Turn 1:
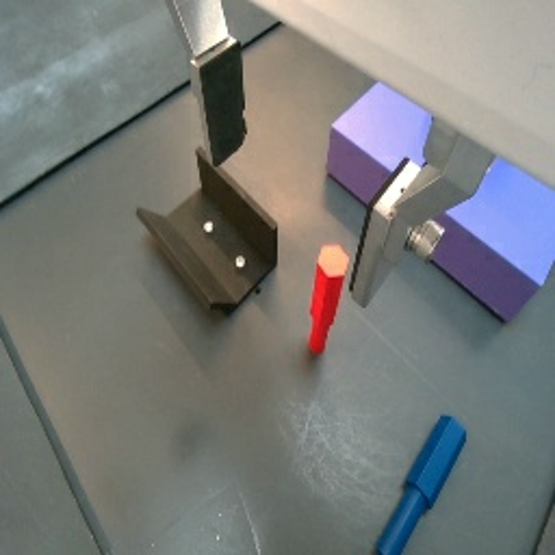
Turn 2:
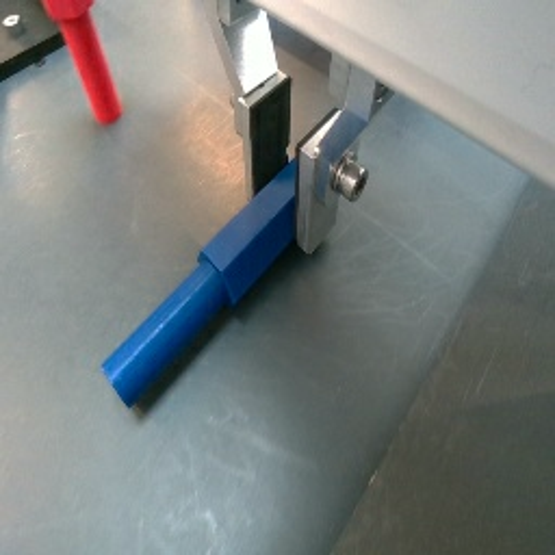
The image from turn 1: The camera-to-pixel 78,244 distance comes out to 37.0 centimeters.
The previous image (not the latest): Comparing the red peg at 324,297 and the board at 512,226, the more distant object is the board.
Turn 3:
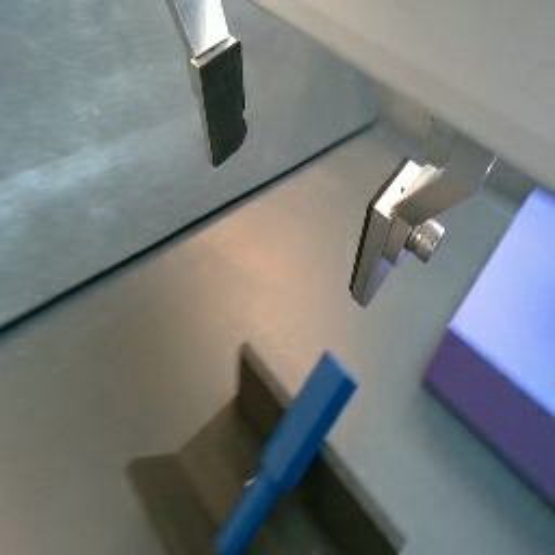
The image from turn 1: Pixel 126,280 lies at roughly 35.0 centimeters from the camera.
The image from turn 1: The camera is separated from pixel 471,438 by 28.4 centimeters.
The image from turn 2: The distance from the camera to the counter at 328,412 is 12.0 centimeters.
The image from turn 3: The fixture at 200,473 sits 21.1 centimeters from the camera.
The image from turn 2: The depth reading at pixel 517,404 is 8.9 centimeters.
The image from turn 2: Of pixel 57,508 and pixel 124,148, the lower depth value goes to pixel 57,508.
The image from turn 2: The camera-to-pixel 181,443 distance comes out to 11.6 centimeters.
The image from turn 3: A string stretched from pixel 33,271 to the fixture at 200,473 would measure 18.3 centimeters.
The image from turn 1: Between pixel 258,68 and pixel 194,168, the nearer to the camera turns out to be pixel 194,168.
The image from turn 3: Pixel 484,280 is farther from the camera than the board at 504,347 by 4.0 centimeters.
